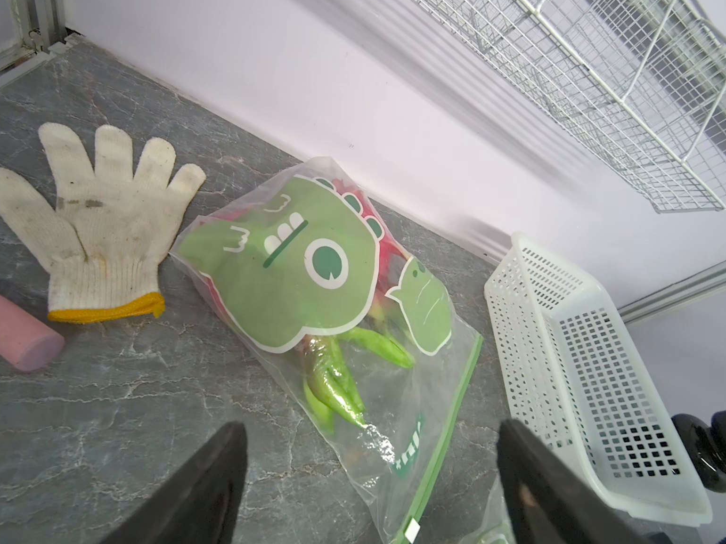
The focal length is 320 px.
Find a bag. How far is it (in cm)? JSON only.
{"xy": [335, 306], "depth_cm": 27.6}
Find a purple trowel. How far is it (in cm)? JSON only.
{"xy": [12, 332], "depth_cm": 20.1}
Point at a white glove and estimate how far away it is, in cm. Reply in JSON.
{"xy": [100, 242], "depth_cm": 27.6}
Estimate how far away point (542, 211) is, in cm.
60.7
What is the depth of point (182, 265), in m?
0.268
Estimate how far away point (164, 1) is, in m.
0.393
